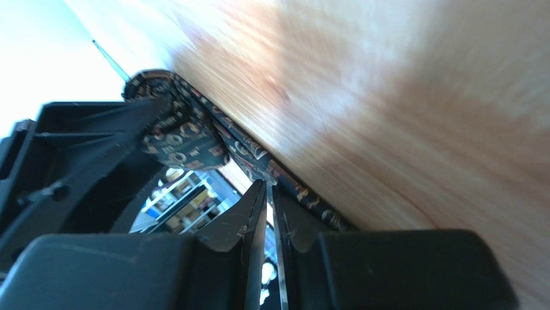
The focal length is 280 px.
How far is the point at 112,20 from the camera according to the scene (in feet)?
0.80

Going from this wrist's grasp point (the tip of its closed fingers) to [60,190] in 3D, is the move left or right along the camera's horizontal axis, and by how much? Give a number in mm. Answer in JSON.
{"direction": "left", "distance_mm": 114}

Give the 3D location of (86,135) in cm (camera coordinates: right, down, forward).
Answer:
(-11.0, -1.1, 16.3)

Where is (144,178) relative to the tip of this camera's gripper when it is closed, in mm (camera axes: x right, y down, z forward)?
(-90, 0, 47)

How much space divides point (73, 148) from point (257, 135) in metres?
0.12

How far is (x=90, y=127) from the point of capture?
0.17 metres

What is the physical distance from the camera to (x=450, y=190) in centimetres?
5.3

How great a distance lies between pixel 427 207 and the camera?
0.204 ft

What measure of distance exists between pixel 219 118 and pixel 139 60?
18.8 centimetres

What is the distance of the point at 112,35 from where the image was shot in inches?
12.77

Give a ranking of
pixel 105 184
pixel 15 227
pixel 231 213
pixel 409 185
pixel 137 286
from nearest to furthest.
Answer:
pixel 137 286, pixel 409 185, pixel 231 213, pixel 15 227, pixel 105 184

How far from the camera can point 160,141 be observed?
0.549ft

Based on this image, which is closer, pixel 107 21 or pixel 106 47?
pixel 107 21

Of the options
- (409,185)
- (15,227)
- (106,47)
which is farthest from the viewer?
(106,47)

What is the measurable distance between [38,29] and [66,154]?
2.410ft

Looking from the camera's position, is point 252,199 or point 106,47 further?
point 106,47

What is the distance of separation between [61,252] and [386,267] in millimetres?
38

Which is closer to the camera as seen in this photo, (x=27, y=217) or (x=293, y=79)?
(x=293, y=79)

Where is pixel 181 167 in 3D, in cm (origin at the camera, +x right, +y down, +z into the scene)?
(-6.1, 0.9, 18.9)

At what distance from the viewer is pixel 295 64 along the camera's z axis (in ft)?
0.21

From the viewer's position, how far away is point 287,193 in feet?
0.39

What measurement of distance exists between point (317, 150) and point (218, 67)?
0.05 metres

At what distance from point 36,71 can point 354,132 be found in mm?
907

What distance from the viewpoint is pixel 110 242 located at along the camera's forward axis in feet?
0.11

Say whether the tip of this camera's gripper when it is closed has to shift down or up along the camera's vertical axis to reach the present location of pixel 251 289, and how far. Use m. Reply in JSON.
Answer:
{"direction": "down", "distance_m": 0.025}

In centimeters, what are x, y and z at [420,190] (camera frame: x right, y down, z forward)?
(3.2, 0.8, 6.0)

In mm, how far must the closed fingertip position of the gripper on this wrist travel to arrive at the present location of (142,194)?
104
